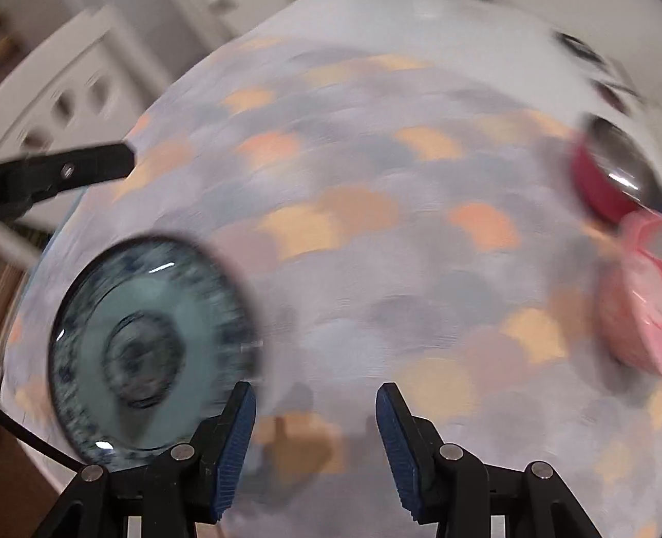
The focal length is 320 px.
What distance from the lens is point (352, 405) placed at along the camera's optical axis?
174mm

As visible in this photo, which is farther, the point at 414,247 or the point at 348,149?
the point at 348,149

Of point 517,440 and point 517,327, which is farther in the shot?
point 517,327

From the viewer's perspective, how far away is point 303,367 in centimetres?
18.4

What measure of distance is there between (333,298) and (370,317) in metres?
0.03

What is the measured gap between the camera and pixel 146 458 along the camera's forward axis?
0.475 ft

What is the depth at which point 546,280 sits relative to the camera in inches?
7.98

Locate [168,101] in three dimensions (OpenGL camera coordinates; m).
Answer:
(-0.186, 0.207, -0.303)

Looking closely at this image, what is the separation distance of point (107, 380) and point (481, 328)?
0.844ft

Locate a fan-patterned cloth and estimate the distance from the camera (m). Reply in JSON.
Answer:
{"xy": [360, 255], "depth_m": 0.214}

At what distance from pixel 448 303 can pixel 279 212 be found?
13.4 cm

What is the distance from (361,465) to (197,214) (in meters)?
0.21

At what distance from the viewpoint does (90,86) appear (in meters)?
0.30

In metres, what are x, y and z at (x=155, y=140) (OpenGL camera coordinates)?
(-0.178, 0.141, -0.276)

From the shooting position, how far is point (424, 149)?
0.25 m

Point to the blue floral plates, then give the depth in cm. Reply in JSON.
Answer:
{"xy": [150, 353], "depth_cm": 17.6}

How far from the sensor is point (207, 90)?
30.7 centimetres

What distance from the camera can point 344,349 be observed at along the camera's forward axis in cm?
18.8

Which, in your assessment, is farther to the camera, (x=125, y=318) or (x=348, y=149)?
(x=348, y=149)
